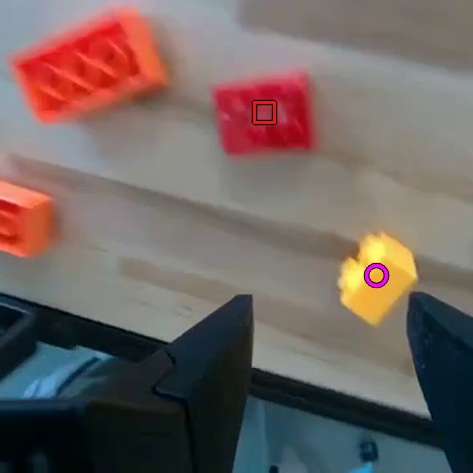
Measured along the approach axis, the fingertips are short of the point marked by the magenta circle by 79mm.
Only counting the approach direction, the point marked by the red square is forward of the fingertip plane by 105mm.
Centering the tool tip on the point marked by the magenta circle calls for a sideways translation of 26mm to the right.
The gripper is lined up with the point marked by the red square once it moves 24mm to the left and 41mm up.
